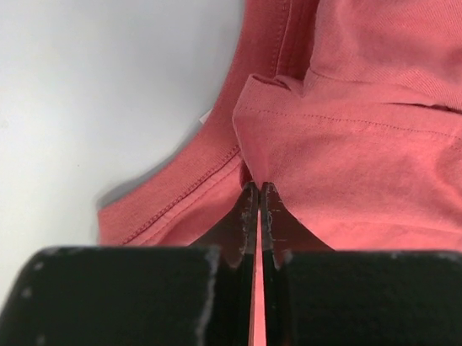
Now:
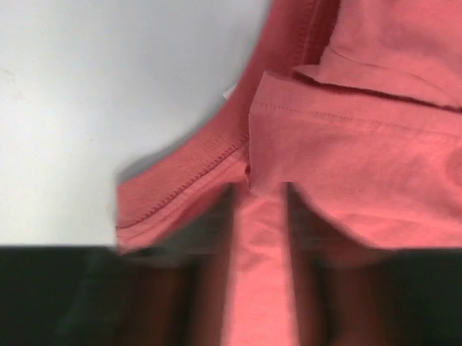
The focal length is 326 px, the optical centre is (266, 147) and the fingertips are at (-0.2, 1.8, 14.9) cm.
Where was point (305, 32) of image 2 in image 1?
[277, 57]
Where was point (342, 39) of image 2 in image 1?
[322, 59]
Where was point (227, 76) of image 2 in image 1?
[203, 101]
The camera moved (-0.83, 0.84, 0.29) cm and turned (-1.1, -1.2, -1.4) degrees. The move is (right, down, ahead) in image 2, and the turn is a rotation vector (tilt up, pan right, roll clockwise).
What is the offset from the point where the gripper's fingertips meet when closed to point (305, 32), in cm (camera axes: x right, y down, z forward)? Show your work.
Same point in image 1: (277, 57)
Lens distortion: small
Without the rotation = (277, 57) rotated by (1.1, 1.2, 1.4) degrees = (286, 51)
Parallax in x = 286 - 305 = -19 px
Pixels from centre = 286 - 266 = 20 px
Depth = (focal length * move right - pixels from centre * move ahead) / parallax = (326 * (-0.83) - 20 * 0.29) / (-19) = (-270.58 - 5.8) / (-19) = -276.38 / (-19) = 14.5 cm
Right of the camera = (x - centre x) * depth / focal length = (305 - 266) * 14.5 / 326 = 1.7 cm
Down from the camera = (y - centre y) * depth / focal length = (32 - 147) * 14.5 / 326 = -5.1 cm
From the fingertips = (right, down, depth) - fingertips = (1.7, -5.1, 14.5) - (-0.2, 1.8, 14.9) = (1.9, -6.9, -0.4) cm
Between the fingers? no
